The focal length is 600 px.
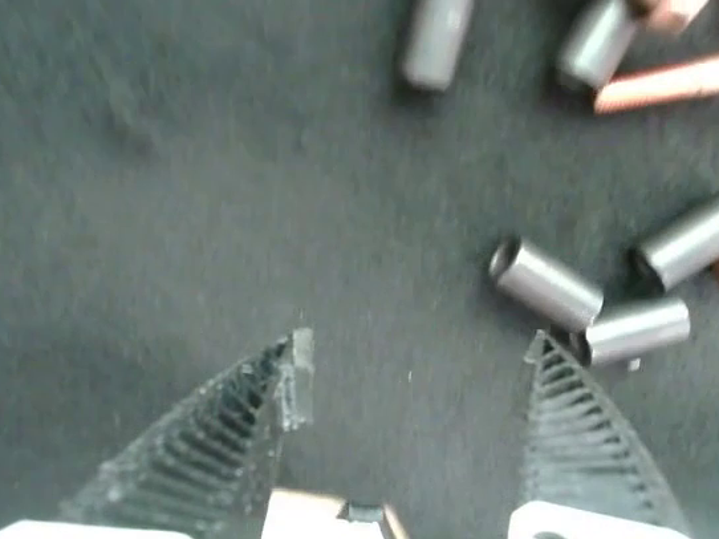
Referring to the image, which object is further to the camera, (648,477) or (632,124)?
(632,124)

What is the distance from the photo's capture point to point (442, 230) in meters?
0.19

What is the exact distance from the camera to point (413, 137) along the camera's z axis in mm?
181

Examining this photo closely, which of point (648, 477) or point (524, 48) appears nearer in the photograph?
point (648, 477)

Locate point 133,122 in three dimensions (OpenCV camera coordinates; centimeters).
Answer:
(-6.6, -4.3, 17.6)

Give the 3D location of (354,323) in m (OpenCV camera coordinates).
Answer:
(-0.001, 0.017, 0.192)

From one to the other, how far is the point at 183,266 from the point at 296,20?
80 millimetres

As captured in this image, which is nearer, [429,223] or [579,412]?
[579,412]

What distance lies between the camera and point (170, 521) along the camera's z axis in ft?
0.27

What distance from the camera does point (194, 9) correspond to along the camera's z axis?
170 millimetres

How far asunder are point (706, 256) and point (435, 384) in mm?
96

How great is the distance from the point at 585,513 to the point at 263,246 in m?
0.13

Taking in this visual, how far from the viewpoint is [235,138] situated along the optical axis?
0.584ft

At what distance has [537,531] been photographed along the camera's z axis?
0.08 meters

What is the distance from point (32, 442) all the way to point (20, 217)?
74 millimetres

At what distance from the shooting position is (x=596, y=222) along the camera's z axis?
0.19 metres

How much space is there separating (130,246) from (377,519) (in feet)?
0.41

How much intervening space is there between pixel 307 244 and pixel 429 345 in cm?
5.2

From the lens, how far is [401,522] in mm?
211

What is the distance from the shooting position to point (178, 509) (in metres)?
0.08

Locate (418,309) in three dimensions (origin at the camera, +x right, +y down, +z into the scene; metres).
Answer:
(0.019, 0.013, 0.193)
